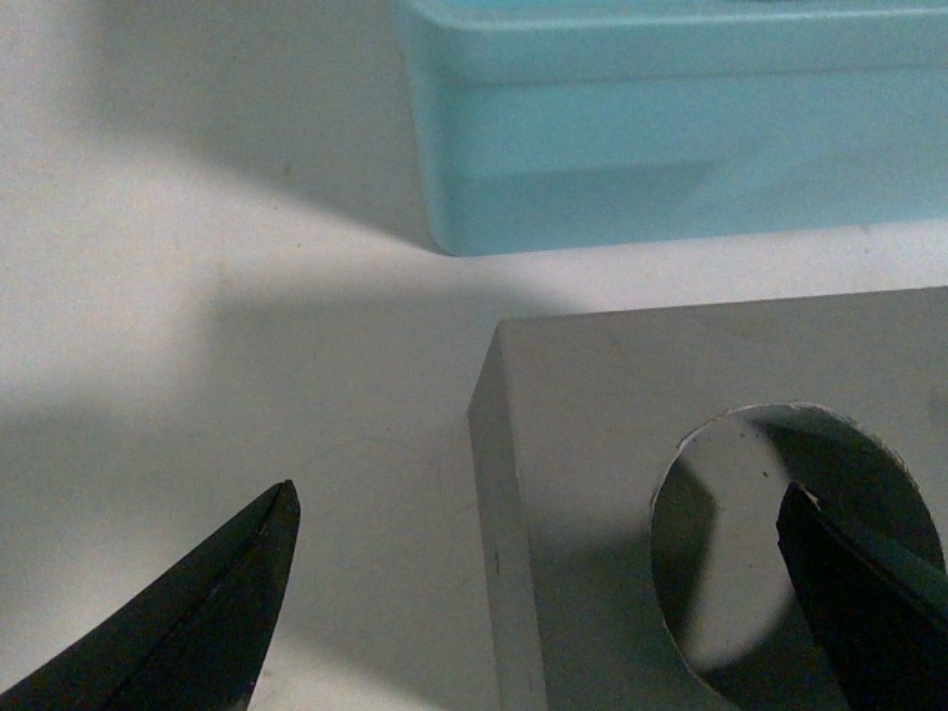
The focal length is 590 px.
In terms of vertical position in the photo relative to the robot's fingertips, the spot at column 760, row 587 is further down.
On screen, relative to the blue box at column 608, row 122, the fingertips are lower.
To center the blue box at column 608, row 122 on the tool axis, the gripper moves 19 mm to the right and 52 mm up.
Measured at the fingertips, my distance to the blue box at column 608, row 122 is 76 mm.
